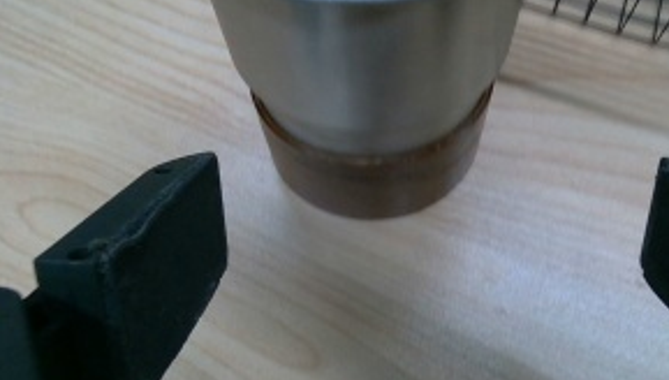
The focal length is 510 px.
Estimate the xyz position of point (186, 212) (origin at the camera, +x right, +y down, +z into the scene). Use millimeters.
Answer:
(-22, 3, 79)

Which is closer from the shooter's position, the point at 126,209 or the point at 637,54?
the point at 126,209

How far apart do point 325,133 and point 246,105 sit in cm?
6.7

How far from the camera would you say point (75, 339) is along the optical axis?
66mm

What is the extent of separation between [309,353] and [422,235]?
0.045m

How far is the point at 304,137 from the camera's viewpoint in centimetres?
12.8

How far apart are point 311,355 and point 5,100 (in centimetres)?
14.3

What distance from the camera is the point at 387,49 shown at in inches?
3.47

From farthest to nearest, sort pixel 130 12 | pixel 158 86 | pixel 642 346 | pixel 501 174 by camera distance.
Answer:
pixel 130 12
pixel 158 86
pixel 501 174
pixel 642 346

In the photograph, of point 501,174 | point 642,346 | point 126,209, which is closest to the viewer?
point 126,209

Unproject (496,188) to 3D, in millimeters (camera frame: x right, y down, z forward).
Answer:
(51, 0, 152)

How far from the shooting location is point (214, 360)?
0.137m

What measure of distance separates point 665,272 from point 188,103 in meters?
0.153

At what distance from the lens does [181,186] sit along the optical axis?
0.257 feet

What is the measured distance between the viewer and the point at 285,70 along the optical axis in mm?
100

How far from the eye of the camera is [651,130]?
0.157 meters

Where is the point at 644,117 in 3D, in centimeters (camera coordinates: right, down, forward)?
(10.6, -2.5, 16.0)

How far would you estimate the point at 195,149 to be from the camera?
6.71 inches

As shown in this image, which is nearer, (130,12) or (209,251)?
(209,251)

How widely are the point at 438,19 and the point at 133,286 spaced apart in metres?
0.061

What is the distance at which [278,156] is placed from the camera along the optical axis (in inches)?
5.80
